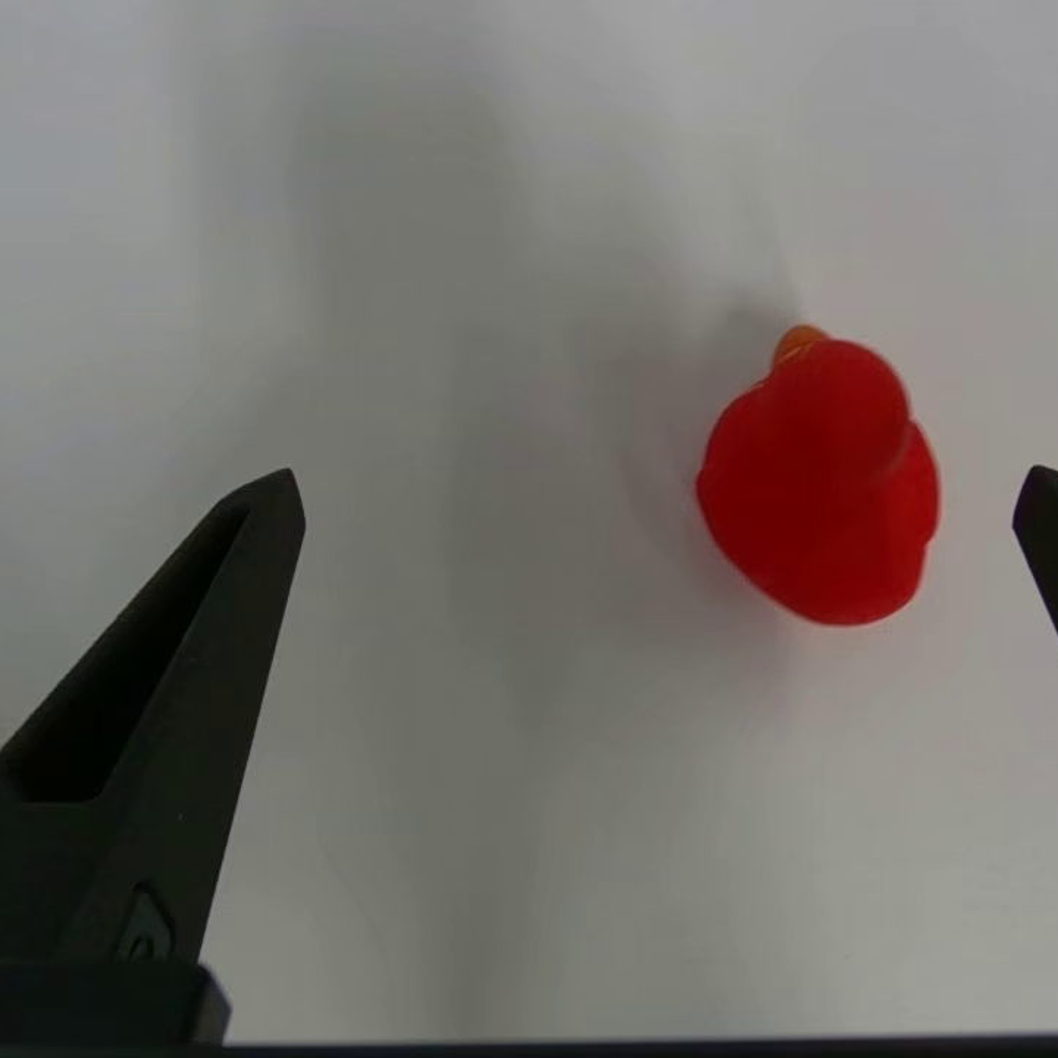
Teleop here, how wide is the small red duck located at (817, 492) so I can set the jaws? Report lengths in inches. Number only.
1.8
